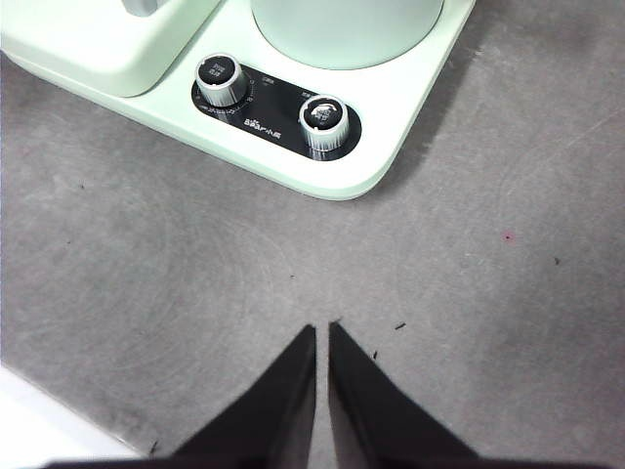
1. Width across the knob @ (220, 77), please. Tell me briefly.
Edge to edge, the knob @ (220, 77) spans 1.3 in.
